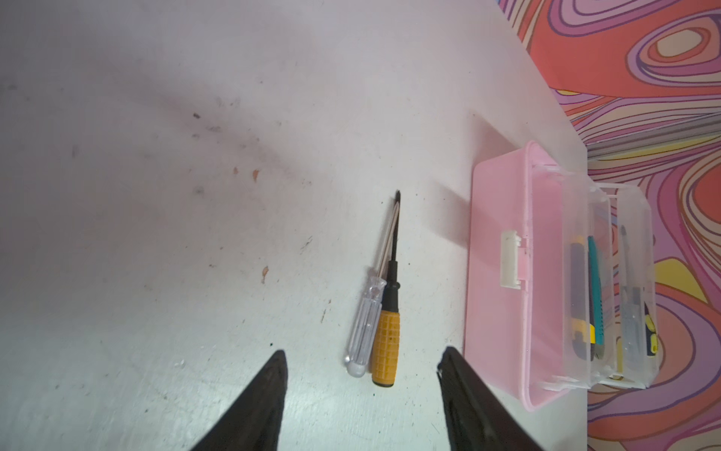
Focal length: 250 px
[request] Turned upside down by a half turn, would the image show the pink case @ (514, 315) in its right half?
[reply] no
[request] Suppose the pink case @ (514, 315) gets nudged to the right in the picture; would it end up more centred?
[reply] no
